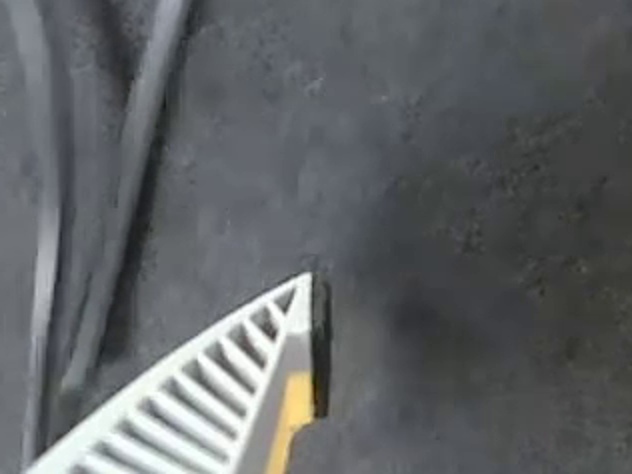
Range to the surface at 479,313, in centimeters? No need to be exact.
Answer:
Its depth is about 14 centimeters.
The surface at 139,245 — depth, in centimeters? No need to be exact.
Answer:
It's about 16 centimeters away.
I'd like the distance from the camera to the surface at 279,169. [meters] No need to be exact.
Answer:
The depth is 0.15 meters.
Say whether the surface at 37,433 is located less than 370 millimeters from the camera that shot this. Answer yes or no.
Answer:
yes
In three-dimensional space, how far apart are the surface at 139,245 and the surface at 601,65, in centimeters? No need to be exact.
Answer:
Close to 8 centimeters.
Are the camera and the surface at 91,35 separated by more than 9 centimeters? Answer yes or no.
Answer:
yes
